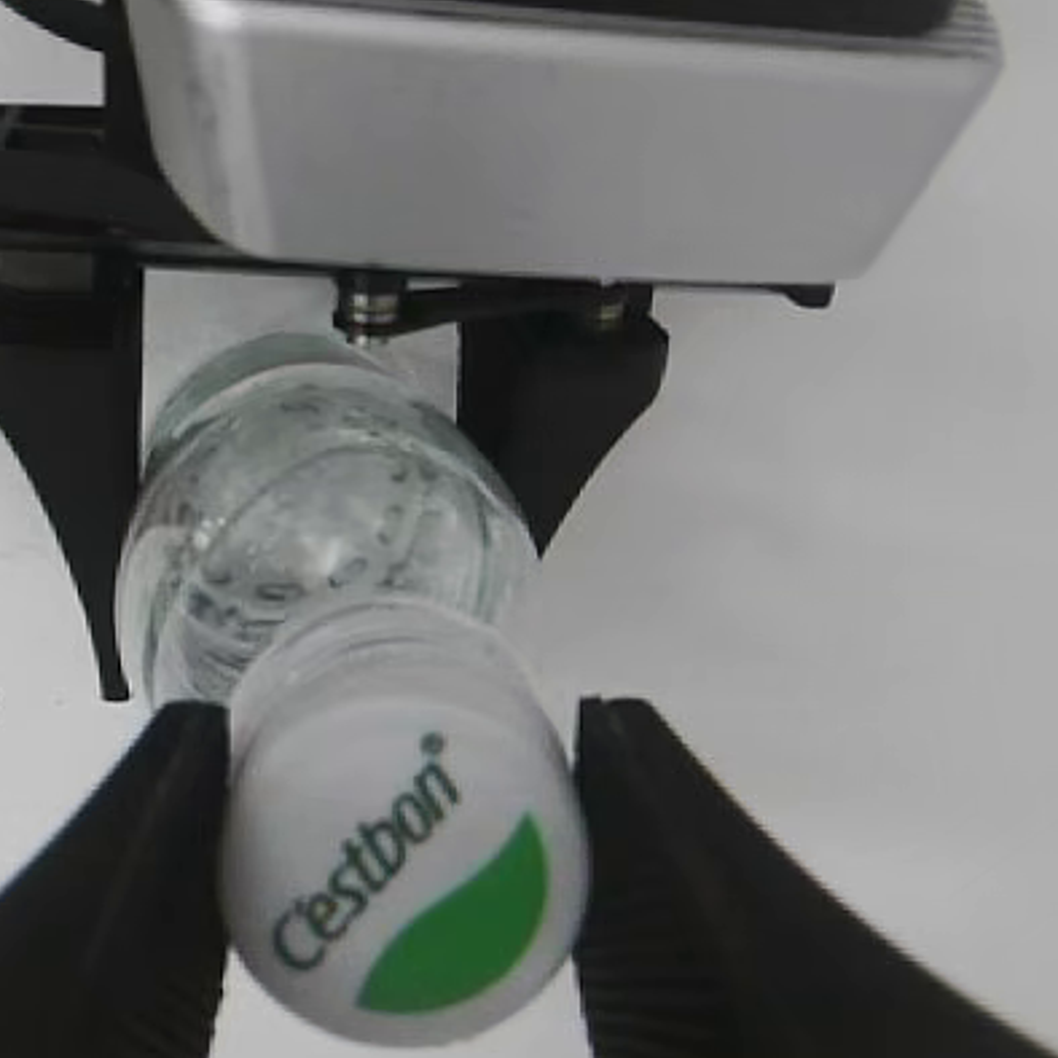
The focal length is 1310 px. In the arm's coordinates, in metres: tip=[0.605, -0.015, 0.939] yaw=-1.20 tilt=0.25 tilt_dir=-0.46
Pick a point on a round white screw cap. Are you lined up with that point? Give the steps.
Round white screw cap: at (398, 863)
Going straight down, the gripper lands at: (407, 807)
Gap right in the picture: about -0.004 m
Gap up in the picture: about 0.003 m
Picture right, in the arm's axes = (cos(yaw), sin(yaw)) = (cos(-1.20), sin(-1.20)) = (0.362, -0.932)
Picture up, in the arm's axes = (-sin(yaw), cos(yaw)) = (0.932, 0.362)
Move = gap right * picture right + gap up * picture up = -0.004 * (0.362, -0.932) + 0.003 * (0.932, 0.362) = (0.001, 0.005) m
Target = tip + move = (0.605, -0.015) + (0.001, 0.005) = (0.606, -0.010) m
Distance to move = sqrt(0.001^2 + 0.005^2) = 0.005 m
Lined up (within 0.02 m)? 0.005 < 0.02, so yes
